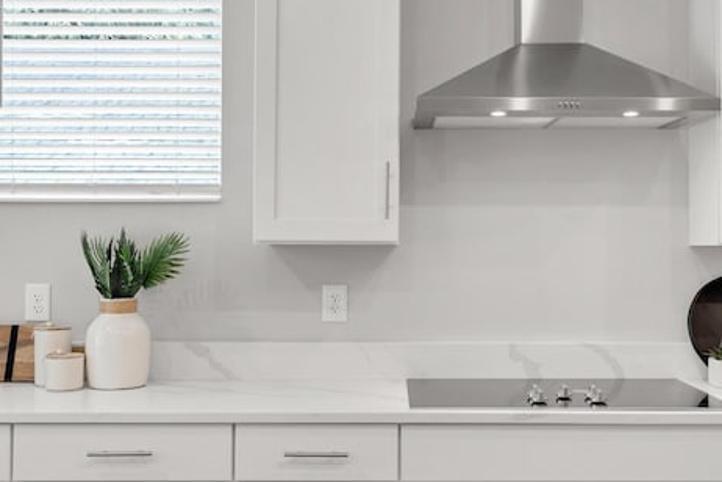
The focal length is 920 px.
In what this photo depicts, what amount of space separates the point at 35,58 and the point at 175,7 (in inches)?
18.5

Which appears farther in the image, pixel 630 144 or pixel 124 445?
pixel 630 144

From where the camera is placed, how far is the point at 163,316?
291 centimetres

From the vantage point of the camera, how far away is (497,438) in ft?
7.55

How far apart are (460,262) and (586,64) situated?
0.72 metres

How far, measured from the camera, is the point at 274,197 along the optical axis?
2580 millimetres

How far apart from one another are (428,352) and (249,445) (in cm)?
73

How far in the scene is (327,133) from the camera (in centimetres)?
258

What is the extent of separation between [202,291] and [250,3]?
92 centimetres

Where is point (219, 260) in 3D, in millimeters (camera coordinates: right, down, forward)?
(-443, 61, 2906)

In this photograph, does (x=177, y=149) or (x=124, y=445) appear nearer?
(x=124, y=445)

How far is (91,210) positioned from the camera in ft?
9.56

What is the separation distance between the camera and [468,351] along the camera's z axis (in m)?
2.84

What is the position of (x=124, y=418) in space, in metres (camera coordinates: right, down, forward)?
(-0.59, 0.44, 2.32)

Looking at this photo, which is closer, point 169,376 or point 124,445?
point 124,445

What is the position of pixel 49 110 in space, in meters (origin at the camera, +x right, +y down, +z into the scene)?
(-0.98, -0.41, 2.92)

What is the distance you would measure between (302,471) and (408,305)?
73 cm

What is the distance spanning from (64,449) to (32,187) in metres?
0.95

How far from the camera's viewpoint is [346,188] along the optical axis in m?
2.58

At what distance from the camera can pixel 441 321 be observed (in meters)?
2.88

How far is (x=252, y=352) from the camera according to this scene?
2.86 meters
